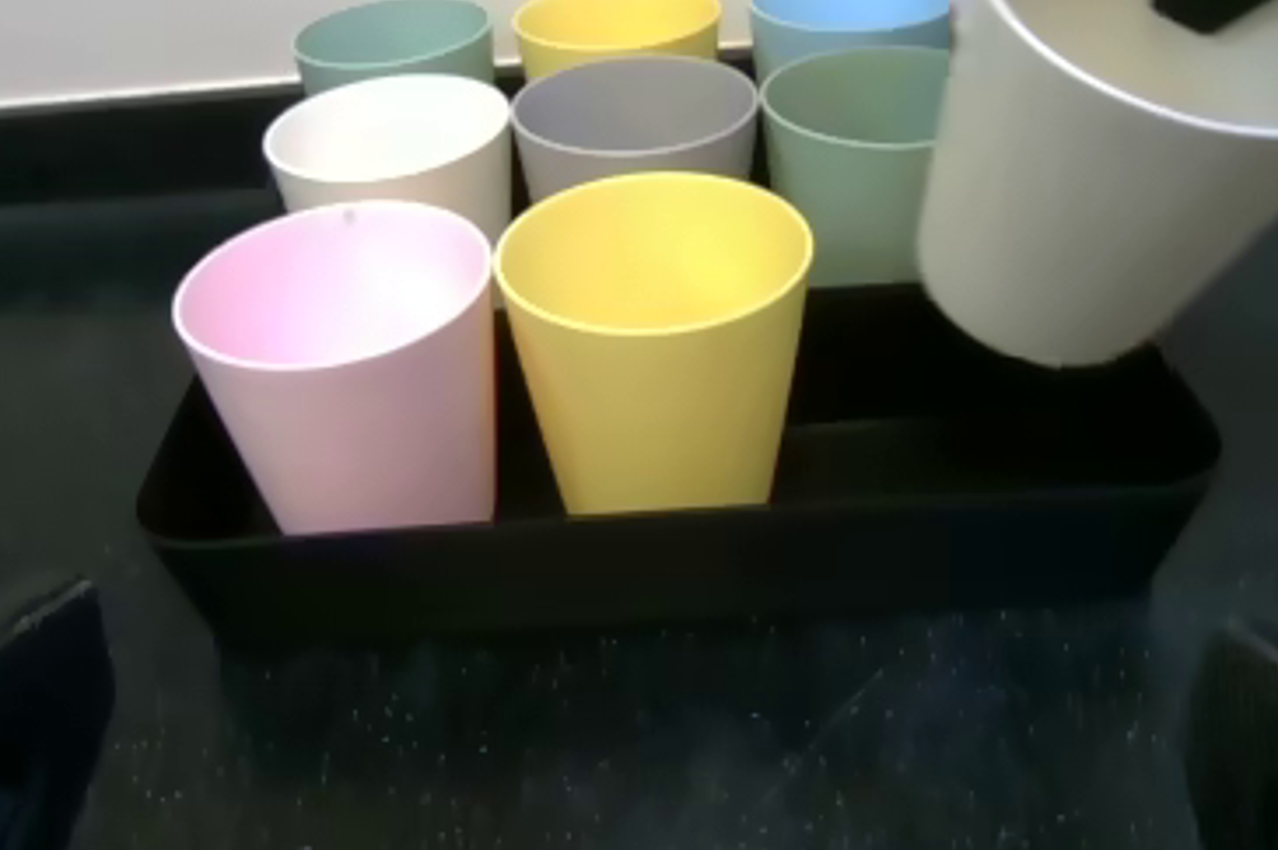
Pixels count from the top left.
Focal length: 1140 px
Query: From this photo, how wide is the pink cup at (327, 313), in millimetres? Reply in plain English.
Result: Probably around 67 mm.
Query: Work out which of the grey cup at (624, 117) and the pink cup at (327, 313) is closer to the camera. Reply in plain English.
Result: The pink cup is closer.
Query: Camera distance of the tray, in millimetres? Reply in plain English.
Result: Somewhere near 270 mm.
